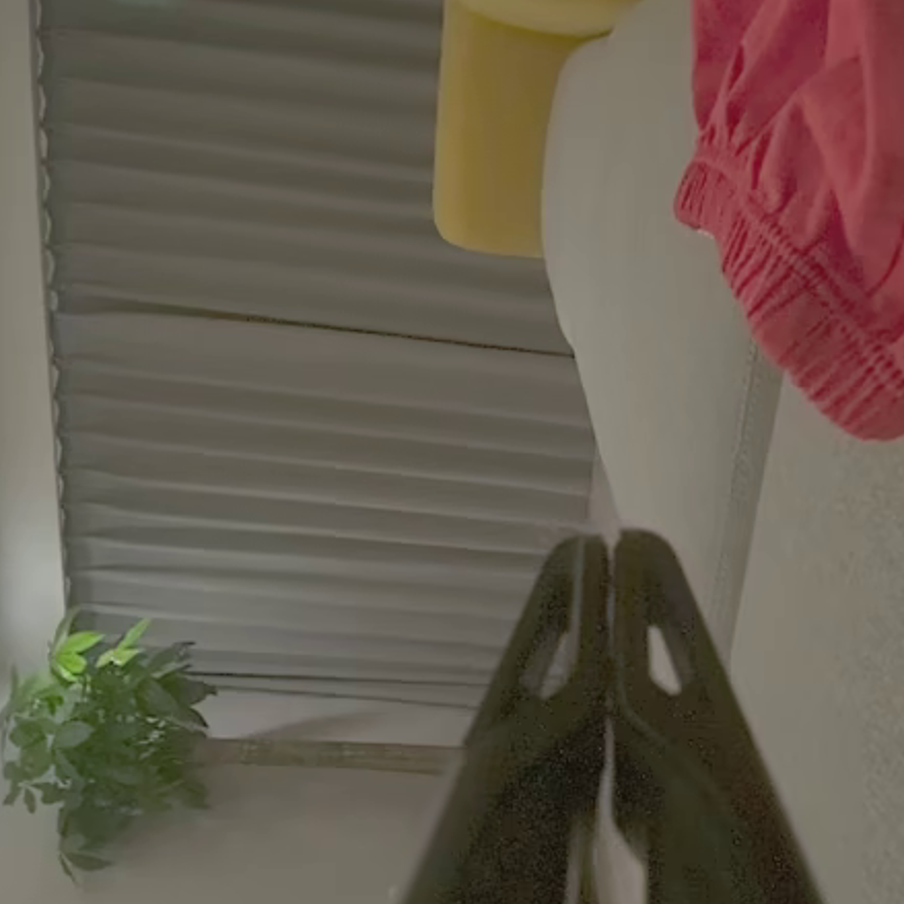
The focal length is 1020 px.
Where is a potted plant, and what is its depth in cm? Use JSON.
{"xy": [99, 709], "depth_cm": 345.9}
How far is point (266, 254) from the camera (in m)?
3.769
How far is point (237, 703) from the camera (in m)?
4.230
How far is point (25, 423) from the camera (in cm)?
380.5
